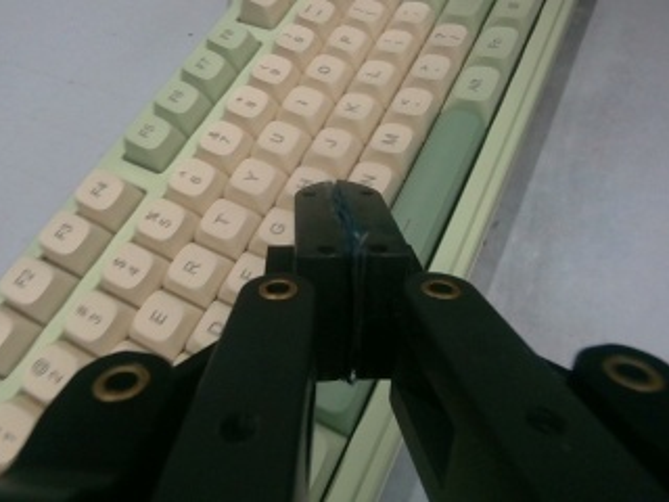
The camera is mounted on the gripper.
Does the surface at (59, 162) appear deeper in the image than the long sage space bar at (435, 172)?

yes

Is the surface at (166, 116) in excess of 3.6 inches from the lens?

yes

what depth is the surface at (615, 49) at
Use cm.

20.8 centimeters

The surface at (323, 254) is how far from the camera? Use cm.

8.7 centimeters

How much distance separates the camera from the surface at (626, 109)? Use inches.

7.5 inches

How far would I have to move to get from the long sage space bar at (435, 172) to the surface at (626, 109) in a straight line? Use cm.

9.9 centimeters

